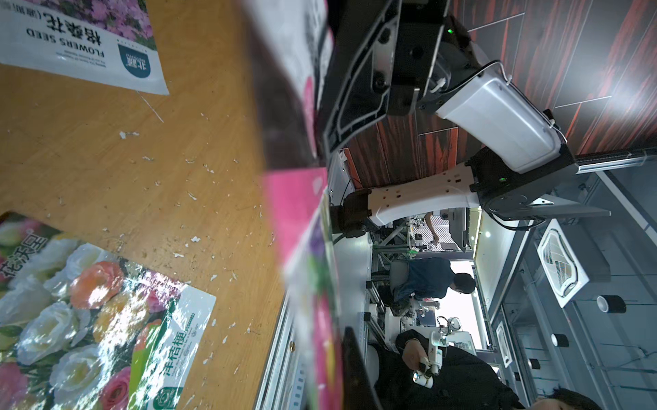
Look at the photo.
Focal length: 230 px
Query: farther from camera: the spot at pixel (380,314) than the spot at pixel (503,109)? True or false?
Result: True.
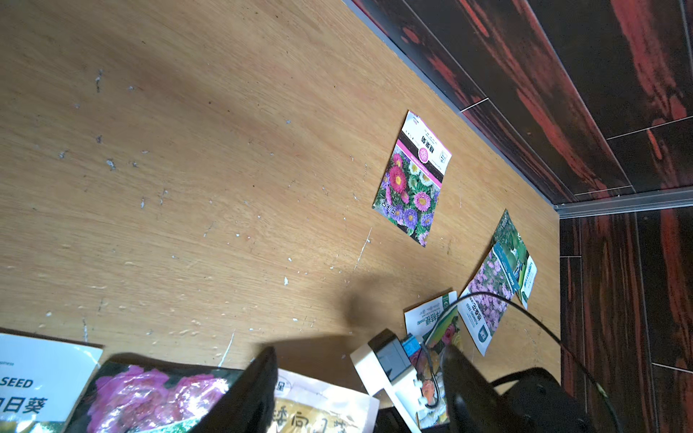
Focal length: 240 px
Query: farther from camera: the spot at pixel (559,148) than the spot at pixel (69,318)? True or false?
Result: True.
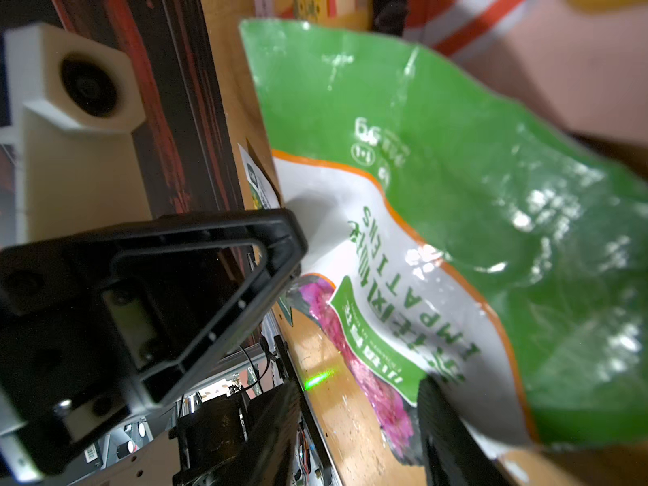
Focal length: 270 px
Query: farther from camera: the spot at pixel (128,410) than the spot at pixel (184,128)? True or false?
Result: False.
